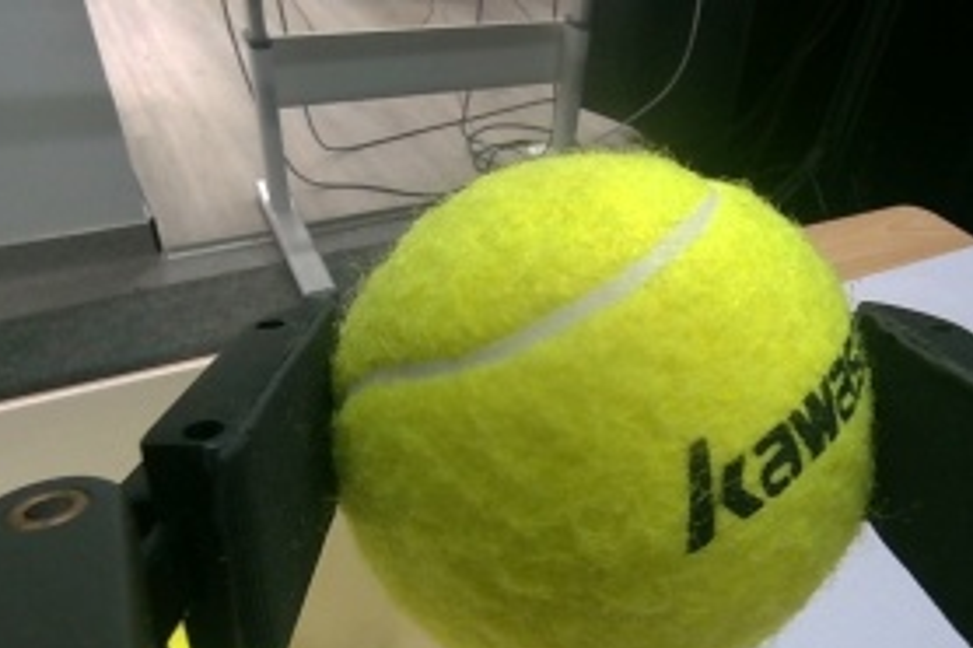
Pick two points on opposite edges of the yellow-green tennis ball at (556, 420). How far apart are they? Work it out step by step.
Physical size ≈ 5.4 cm
Edge pixels: (337, 420), (869, 420)
Size in pixels = 869 - 337 = 532 px
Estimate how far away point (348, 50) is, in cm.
164.7
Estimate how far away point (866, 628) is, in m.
0.34
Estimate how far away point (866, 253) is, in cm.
63.5
